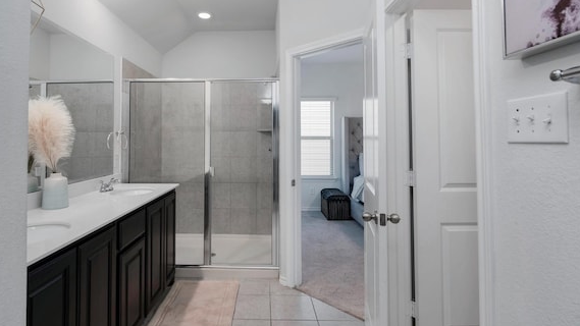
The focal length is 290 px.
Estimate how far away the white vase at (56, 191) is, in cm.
172.0
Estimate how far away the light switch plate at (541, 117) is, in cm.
68.9
